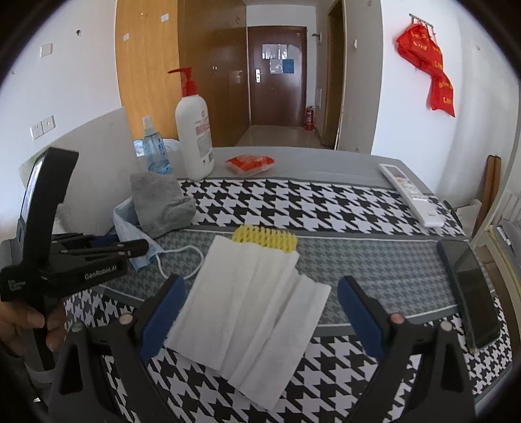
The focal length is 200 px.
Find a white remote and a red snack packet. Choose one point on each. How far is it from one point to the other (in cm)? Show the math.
White remote: at (412, 195), depth: about 25.3 cm
Red snack packet: at (249, 163), depth: about 32.3 cm
Difference in the image plane: about 26.9 cm
Depth difference = 32.3 - 25.3 = 7.0 cm
Straight-line distance = sqrt(difference in the image plane^2 + depth difference^2) = sqrt(26.9^2 + 7.0^2) = 27.8 cm
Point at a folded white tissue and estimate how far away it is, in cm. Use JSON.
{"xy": [247, 312], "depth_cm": 13.9}
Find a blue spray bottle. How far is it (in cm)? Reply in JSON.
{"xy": [155, 146], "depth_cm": 33.1}
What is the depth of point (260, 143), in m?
2.665
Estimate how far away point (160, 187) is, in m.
0.231
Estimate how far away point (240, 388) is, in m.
0.099
